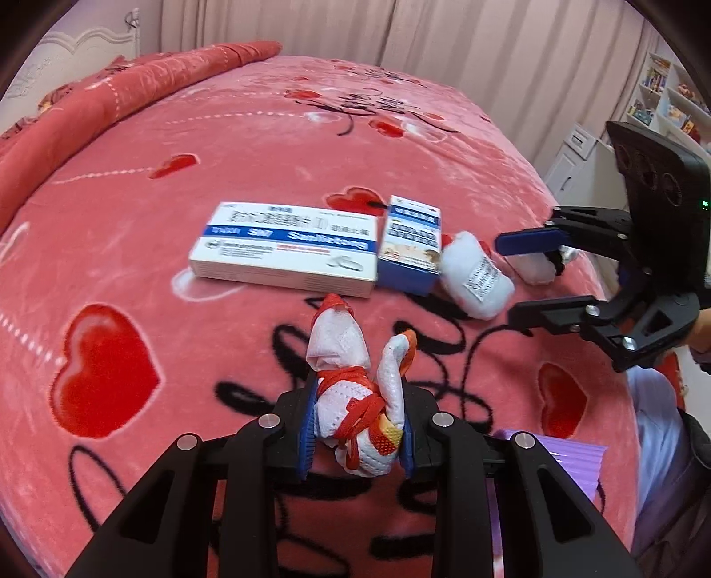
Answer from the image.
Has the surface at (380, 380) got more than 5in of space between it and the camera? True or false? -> false
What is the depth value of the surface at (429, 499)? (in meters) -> Maybe 0.105m.
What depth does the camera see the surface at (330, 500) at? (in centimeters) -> Close to 10.0cm.
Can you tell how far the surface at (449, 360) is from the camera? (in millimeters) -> 151mm, roughly.
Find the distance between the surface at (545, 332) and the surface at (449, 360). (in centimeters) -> I get 9.7cm.
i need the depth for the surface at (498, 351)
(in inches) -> Roughly 6.3in from the viewpoint.
